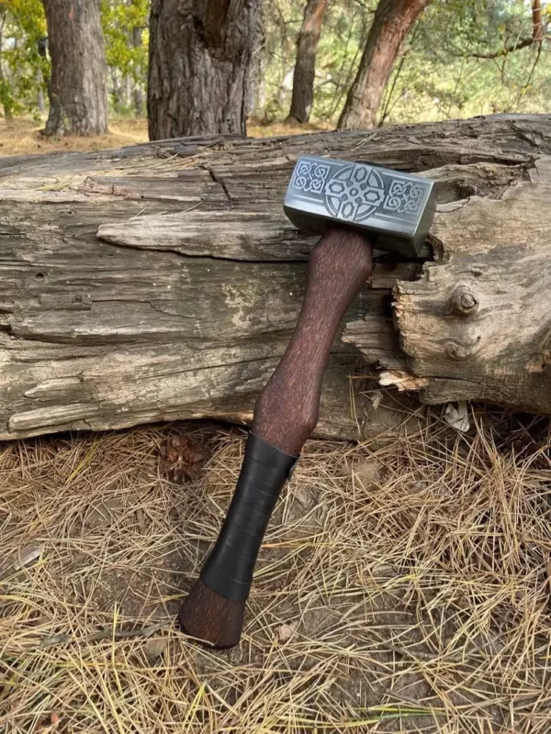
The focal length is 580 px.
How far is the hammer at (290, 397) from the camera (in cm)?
43.2
